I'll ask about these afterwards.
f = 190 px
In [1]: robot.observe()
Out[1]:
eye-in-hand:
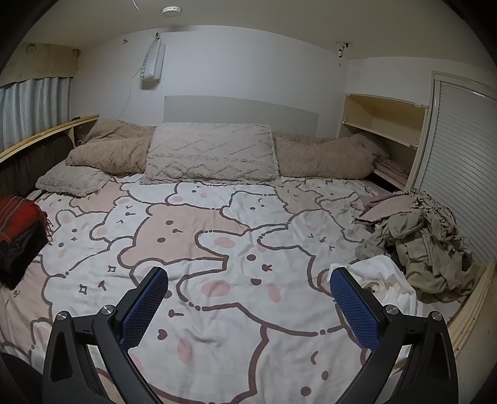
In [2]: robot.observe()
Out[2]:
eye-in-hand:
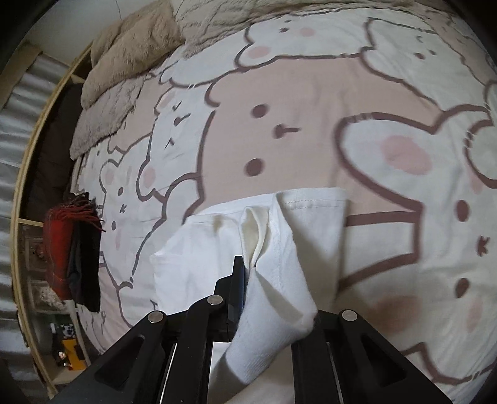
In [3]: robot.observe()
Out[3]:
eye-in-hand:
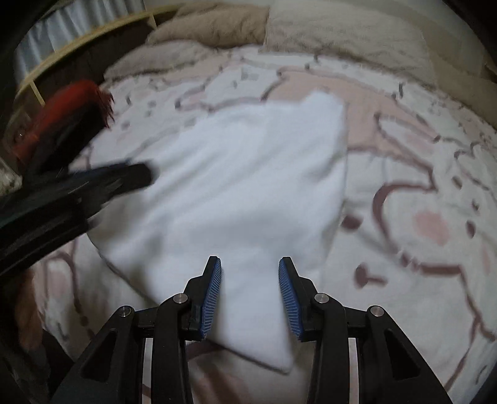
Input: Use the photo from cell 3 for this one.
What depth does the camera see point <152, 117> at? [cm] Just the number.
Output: 36.7
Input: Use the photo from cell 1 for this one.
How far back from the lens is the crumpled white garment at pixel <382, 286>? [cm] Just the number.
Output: 35.4
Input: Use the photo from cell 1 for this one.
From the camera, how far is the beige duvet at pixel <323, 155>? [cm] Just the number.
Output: 110.8
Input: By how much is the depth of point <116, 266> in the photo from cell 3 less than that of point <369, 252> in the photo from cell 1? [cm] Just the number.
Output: 31.3
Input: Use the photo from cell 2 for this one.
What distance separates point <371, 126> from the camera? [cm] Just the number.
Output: 17.1
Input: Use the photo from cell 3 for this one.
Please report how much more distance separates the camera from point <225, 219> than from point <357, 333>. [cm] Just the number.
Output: 11.5
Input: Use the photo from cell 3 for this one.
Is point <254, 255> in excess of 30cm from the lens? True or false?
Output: false
